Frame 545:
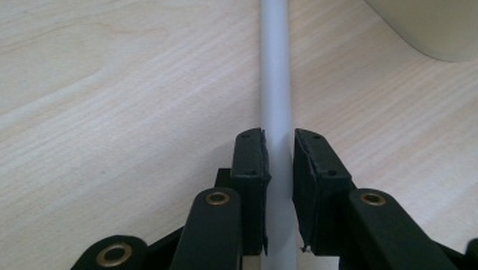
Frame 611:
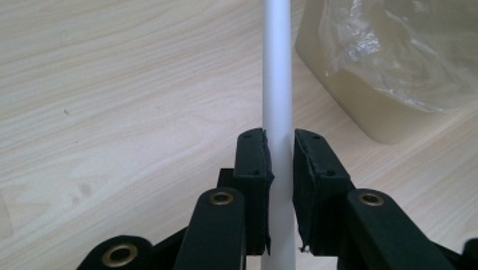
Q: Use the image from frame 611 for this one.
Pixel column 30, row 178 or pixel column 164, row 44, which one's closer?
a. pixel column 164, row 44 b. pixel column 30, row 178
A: b
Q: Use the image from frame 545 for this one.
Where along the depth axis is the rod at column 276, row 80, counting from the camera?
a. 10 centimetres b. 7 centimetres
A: a
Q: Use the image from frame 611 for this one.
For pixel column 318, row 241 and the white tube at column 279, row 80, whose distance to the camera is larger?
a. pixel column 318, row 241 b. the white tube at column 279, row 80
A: b
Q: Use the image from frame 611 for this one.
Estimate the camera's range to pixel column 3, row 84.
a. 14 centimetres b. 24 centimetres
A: b
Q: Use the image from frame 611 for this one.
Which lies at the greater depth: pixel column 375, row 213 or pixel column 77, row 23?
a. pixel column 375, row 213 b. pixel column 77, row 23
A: b
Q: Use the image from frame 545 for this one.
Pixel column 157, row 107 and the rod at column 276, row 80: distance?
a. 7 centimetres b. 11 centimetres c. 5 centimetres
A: c
